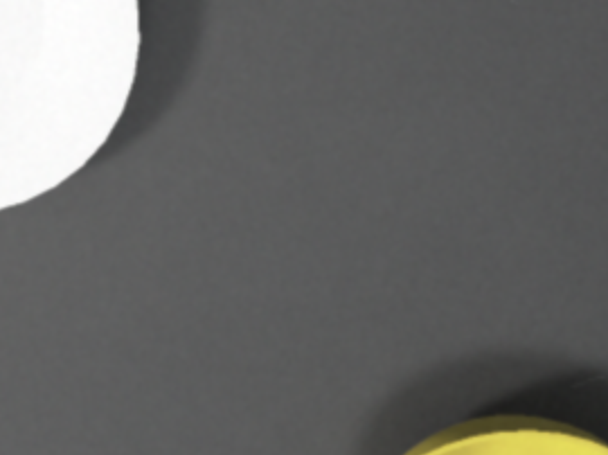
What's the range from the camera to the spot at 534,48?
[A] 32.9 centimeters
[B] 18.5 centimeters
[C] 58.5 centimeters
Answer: A
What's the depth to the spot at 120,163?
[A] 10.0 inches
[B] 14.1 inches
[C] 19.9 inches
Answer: B
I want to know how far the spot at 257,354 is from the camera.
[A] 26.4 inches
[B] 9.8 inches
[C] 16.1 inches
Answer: C
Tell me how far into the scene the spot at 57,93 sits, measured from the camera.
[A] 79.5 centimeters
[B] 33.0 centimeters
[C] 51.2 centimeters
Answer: B
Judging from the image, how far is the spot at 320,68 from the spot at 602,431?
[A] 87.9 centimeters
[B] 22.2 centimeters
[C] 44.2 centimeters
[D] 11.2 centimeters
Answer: B
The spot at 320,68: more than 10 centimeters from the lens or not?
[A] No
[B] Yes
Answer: B
